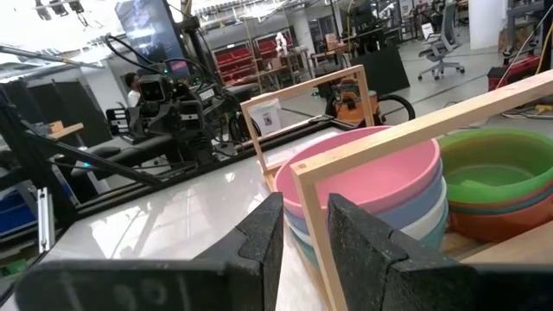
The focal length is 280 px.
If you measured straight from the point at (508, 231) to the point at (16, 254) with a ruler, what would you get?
0.940 meters
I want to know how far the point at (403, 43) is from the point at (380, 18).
0.831 meters
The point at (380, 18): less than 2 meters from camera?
nope
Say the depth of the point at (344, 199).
0.098 meters
